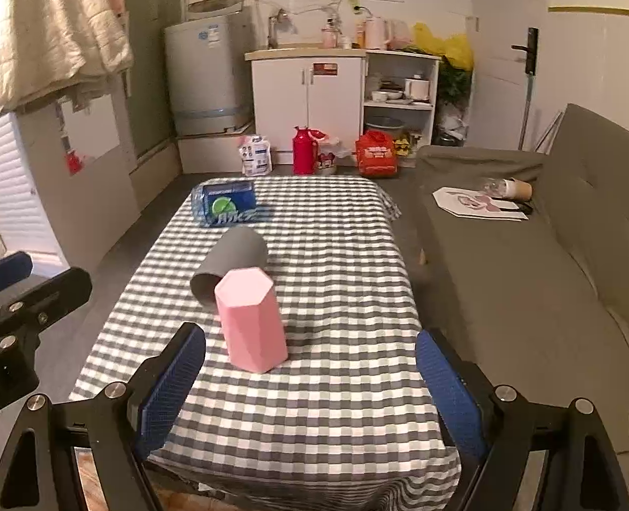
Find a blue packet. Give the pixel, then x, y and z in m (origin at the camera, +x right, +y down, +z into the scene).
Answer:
(229, 203), at (-0.140, -0.085, 0.495)

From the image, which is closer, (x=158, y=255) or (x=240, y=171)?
(x=158, y=255)

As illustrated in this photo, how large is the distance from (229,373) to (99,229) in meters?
1.364

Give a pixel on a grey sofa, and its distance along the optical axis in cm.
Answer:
(563,268), 70.7 cm

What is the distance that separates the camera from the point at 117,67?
87.3 centimetres

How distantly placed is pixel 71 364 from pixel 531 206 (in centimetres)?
181.0

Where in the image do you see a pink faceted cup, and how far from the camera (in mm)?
(250, 320), 261 mm

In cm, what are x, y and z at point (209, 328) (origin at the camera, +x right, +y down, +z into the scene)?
(-12.5, 8.8, 34.8)

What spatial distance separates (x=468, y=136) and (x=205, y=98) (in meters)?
1.878

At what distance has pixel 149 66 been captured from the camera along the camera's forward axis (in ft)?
4.853

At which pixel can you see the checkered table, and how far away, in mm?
(312, 409), 269 mm

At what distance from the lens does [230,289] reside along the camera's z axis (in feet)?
0.877

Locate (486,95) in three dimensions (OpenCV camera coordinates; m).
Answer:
(1.121, -1.028, 1.587)

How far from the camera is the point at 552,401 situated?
0.417 m

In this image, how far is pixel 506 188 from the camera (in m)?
0.993

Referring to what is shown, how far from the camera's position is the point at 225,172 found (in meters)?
2.025

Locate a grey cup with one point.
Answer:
(231,263)

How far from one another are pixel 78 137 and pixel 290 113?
1305 millimetres

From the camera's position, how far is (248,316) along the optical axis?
0.850 ft

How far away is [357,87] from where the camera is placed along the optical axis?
172.4 cm

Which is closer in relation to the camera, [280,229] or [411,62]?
[280,229]

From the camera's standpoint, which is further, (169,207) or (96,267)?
(169,207)
